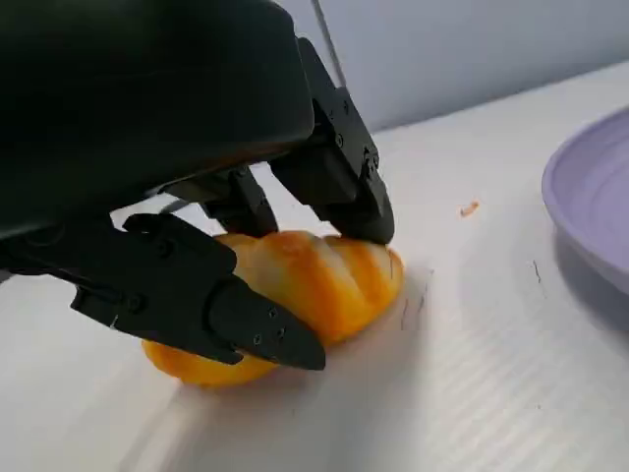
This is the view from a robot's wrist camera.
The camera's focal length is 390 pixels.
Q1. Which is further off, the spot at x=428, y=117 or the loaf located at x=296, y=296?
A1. The spot at x=428, y=117 lies farther out.

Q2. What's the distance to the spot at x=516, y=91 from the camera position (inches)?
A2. 15.4 in or so.

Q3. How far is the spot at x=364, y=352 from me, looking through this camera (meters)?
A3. Depth: 0.146 m.

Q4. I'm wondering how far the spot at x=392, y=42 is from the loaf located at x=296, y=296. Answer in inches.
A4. That's roughly 13.6 in.

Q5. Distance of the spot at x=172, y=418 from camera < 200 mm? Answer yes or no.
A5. yes

